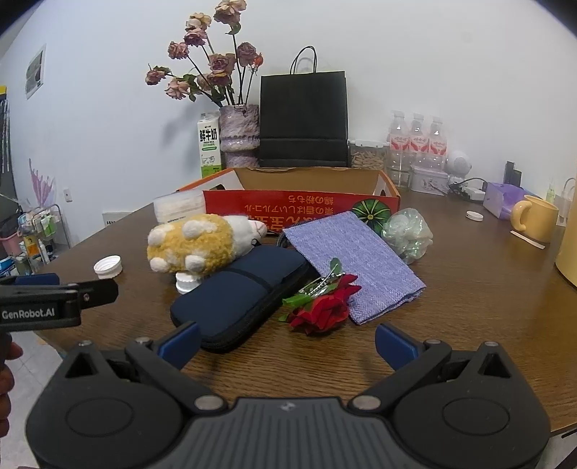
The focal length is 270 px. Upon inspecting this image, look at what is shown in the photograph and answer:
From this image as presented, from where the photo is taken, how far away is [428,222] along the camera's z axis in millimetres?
447

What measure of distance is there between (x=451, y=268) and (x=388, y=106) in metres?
0.627

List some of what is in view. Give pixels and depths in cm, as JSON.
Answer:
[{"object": "red box", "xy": [303, 206], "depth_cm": 34.9}]

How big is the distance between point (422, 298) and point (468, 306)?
5.4 centimetres

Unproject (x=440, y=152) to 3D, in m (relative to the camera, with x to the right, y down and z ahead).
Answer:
(0.451, -0.322, 0.660)

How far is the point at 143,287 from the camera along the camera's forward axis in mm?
278

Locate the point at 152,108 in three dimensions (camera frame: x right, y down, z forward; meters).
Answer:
(-0.565, -0.625, 0.868)

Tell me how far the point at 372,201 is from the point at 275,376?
0.803ft

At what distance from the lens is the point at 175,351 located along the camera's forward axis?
3.94 inches

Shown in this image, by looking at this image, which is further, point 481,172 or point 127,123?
point 127,123

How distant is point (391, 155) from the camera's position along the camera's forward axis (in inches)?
26.40

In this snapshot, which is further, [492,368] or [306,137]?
[306,137]

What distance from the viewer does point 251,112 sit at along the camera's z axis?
71.3 centimetres

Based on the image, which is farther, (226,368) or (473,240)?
(473,240)

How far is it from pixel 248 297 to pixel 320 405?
16.4 cm

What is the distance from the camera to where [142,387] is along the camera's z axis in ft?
0.182

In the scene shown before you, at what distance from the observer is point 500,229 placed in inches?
16.64

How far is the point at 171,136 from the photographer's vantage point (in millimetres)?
910
